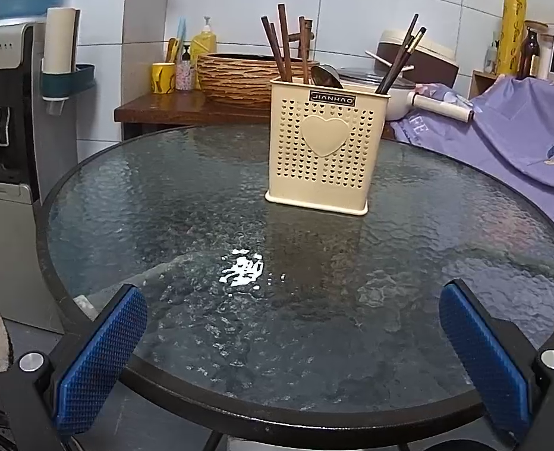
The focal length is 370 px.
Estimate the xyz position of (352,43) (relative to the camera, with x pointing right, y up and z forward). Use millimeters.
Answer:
(288, 695, 1255)

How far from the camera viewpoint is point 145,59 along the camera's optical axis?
110.0 centimetres

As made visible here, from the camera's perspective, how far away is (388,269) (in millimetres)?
361

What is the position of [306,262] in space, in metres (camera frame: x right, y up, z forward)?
(0.029, -0.037, 0.364)

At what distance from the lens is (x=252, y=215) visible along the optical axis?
1.456ft

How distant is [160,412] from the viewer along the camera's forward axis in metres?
0.87

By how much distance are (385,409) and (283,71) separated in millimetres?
356

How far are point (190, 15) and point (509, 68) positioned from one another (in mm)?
1257

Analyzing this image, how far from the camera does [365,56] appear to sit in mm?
1279

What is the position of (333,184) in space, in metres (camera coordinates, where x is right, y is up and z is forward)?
(0.071, 0.051, 0.448)

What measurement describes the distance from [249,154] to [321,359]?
18.02 inches

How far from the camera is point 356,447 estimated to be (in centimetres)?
20.0

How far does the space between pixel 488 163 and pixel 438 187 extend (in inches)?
15.49

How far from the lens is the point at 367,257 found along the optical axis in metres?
0.38

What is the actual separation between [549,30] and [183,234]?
1.39m

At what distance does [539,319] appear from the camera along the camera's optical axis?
282 mm

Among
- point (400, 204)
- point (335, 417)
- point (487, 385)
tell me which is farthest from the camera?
point (400, 204)

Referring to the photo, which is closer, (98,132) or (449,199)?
(449,199)

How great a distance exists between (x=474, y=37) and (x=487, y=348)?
1.60m

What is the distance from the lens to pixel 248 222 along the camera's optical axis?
1.409 ft

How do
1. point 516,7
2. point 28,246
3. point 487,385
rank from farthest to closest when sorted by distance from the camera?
point 516,7 > point 28,246 > point 487,385

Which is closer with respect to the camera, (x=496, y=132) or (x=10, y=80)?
(x=10, y=80)

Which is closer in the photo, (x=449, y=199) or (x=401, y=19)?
(x=449, y=199)
